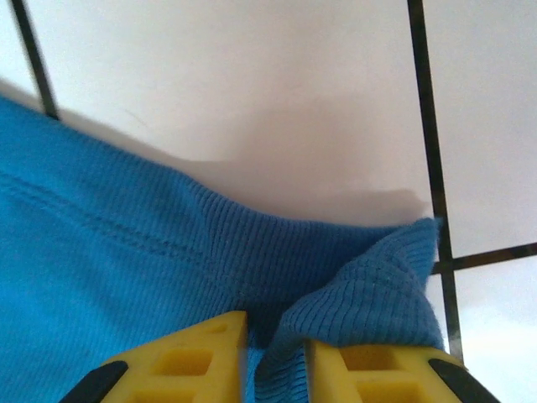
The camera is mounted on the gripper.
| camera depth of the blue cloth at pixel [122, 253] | 0.092 m. |
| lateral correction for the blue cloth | Left. |
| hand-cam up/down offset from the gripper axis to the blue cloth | Up: 0.019 m. |
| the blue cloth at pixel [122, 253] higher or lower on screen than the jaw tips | Higher. |
